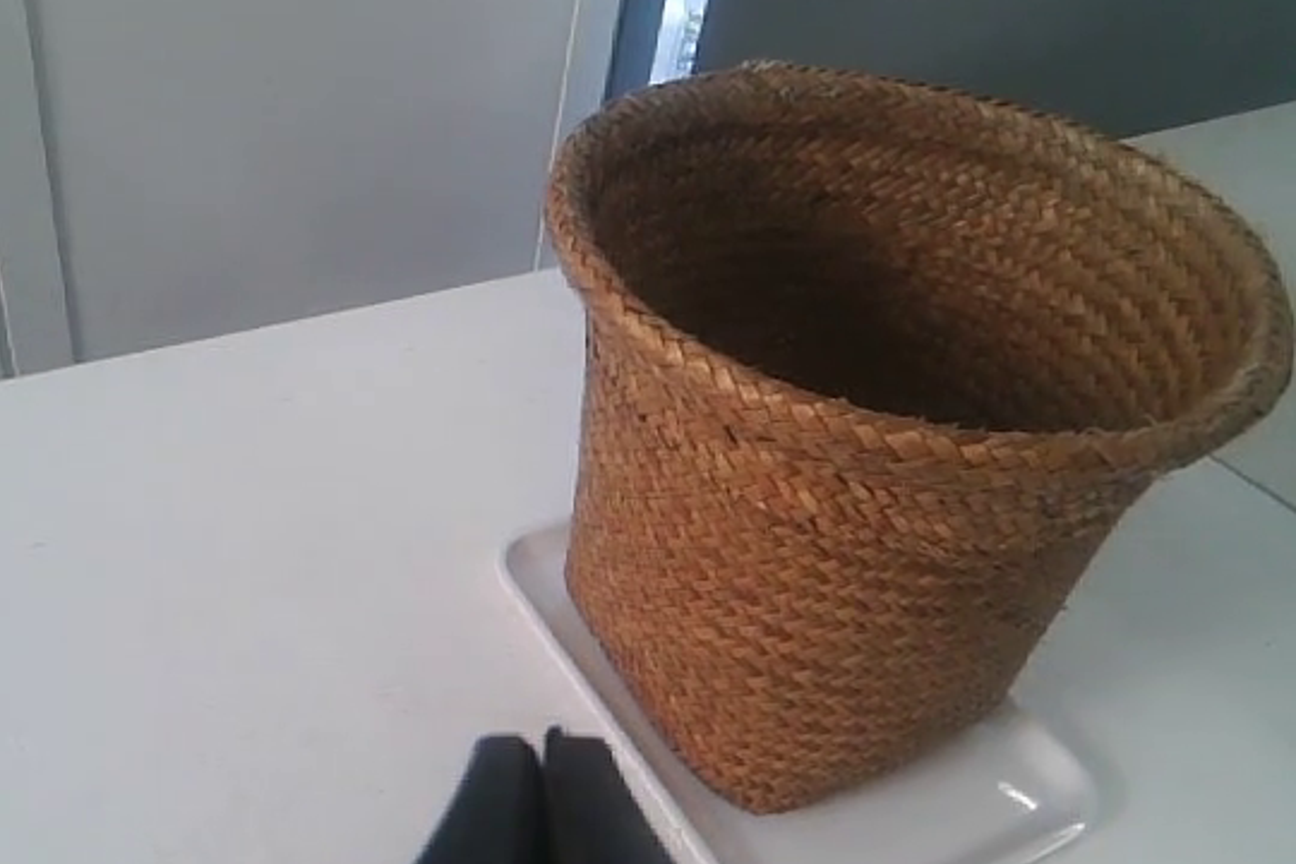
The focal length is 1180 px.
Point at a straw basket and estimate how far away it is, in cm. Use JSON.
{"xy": [908, 330], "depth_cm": 56.8}
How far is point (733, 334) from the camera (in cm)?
57.8
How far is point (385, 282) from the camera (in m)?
1.27
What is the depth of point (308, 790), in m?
0.49
